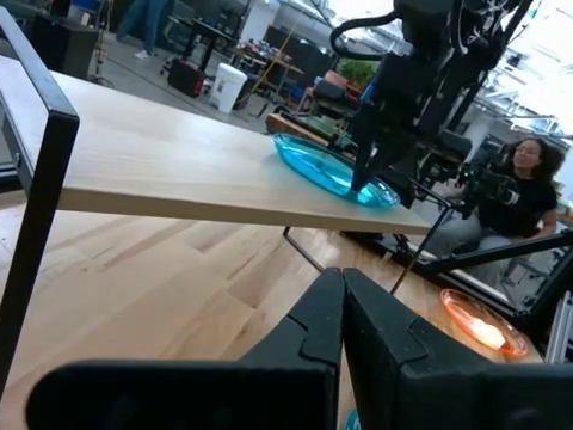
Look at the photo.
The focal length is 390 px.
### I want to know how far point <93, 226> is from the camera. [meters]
0.423m

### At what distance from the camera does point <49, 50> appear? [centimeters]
297.0cm

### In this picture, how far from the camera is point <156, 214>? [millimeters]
212mm

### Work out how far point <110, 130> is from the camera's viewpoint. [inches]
10.4in

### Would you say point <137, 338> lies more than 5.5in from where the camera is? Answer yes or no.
yes

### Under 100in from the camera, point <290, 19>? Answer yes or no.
no

